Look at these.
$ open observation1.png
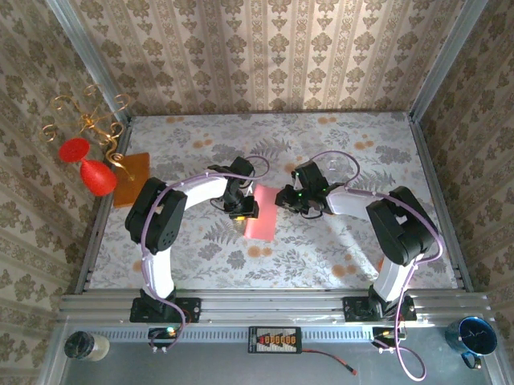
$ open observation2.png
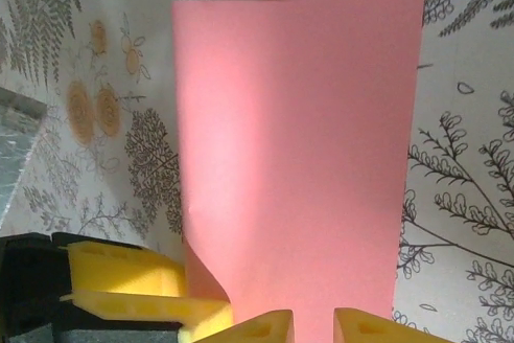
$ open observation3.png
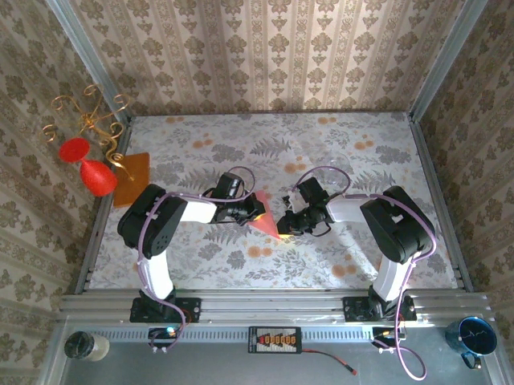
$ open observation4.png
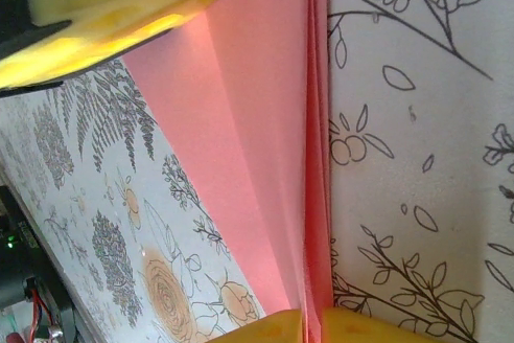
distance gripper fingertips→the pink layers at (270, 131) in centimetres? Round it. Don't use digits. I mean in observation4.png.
Five centimetres.
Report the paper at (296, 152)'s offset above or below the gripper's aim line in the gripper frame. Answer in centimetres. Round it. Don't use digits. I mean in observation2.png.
Two centimetres up.
